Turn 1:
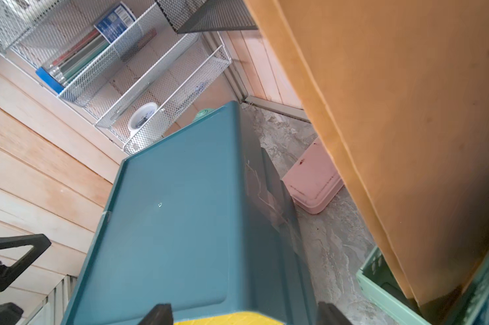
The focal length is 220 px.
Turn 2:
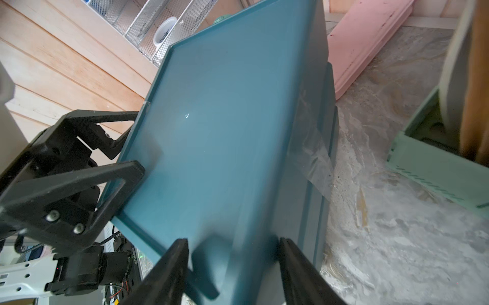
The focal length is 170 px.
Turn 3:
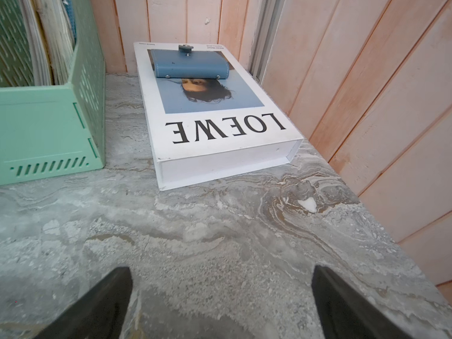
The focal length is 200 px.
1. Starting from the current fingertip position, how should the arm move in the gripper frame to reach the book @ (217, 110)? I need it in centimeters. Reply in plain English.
1 cm to the left, 3 cm up and 19 cm forward from the fingertips.
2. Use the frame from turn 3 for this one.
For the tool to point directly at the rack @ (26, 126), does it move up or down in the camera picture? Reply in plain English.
It's up.
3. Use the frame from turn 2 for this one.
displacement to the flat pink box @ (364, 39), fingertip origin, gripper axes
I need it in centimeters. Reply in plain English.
Looks like 22 cm to the right, 12 cm up and 28 cm forward.
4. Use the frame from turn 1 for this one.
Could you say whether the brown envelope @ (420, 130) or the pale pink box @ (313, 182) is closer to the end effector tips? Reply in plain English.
It's the brown envelope that's closer.
